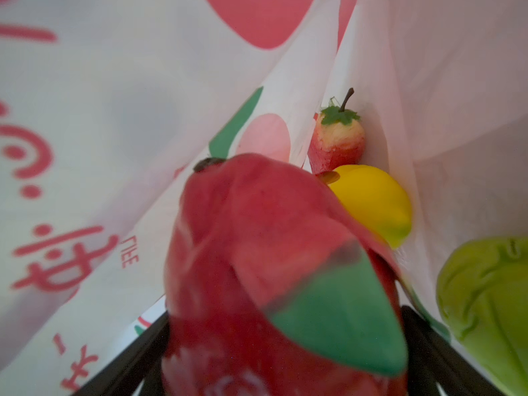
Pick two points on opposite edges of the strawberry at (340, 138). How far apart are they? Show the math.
Actual span ≈ 4.6 cm
Edge pixels: (313, 132), (364, 145)
Span in the image = √((364 − 313)² + (145 − 132)²) = 53 px
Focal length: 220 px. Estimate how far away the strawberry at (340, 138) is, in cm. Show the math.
Distance = focal length × actual span / span in the image = 220 × 4.6 / 53 = 19.1 cm
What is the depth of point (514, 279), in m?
0.098
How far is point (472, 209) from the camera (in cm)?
13.9
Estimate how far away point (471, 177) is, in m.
0.138
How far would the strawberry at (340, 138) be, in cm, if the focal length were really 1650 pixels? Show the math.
Distance = focal length × actual span / span in the image = 1650 × 4.6 / 53 = 143.2 cm
